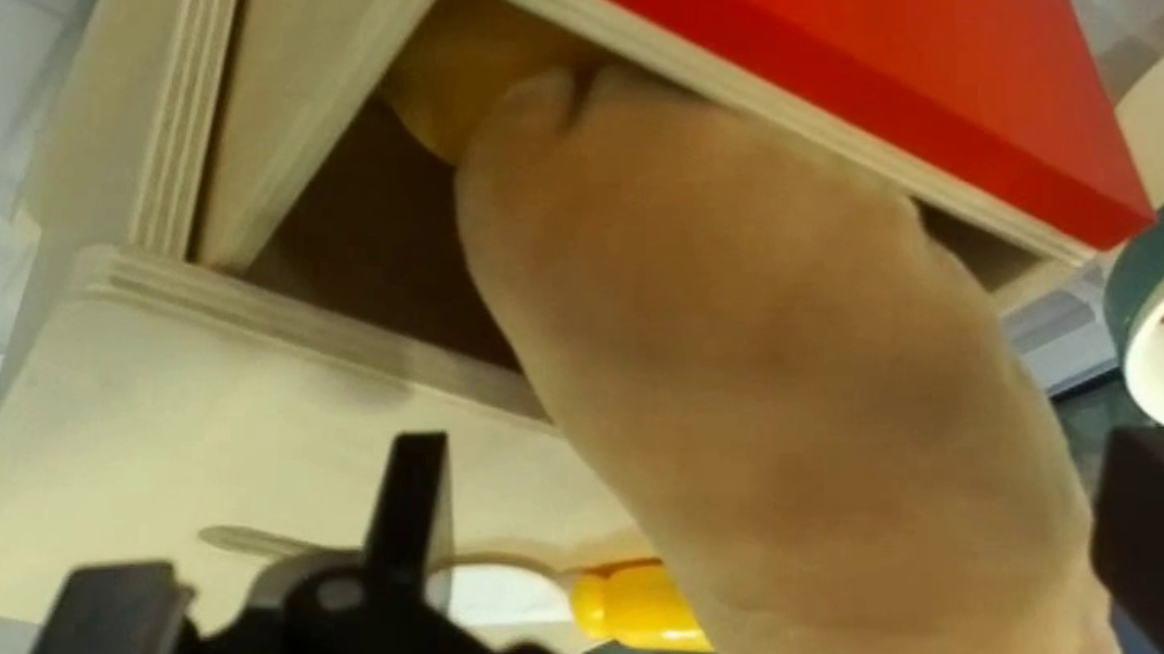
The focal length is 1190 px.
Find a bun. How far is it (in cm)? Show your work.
Location: (797, 416)
Endpoints: (644, 536), (986, 294)
Size in the image = √((986 - 644)² + (536 - 294)²) = 419 px
Real size ≈ 5.6 cm
Distance = focal length × real size / size in the image = 1190 × 5.6 / 419 = 15.9 cm
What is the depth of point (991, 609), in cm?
15.2
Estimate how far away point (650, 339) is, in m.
0.150
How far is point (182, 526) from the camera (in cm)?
22.8
